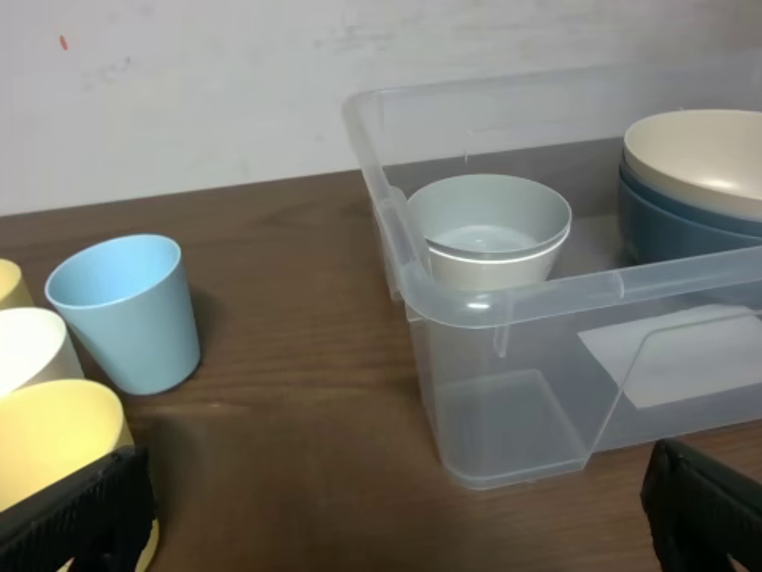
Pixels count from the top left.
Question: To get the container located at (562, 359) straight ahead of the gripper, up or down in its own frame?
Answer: down

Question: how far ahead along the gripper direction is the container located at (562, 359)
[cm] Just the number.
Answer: 10.5

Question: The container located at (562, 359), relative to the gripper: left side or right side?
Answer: right

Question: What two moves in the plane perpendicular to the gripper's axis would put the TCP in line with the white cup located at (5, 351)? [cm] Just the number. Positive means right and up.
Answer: [-21.2, -8.5]

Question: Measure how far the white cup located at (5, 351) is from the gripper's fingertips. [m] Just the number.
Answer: 0.283

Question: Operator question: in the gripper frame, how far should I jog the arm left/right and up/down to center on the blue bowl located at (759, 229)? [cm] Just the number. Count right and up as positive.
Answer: [+21.9, -3.0]

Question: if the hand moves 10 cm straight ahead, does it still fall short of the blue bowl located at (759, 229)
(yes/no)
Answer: Yes.

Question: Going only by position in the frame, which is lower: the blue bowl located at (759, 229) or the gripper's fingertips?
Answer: The gripper's fingertips.

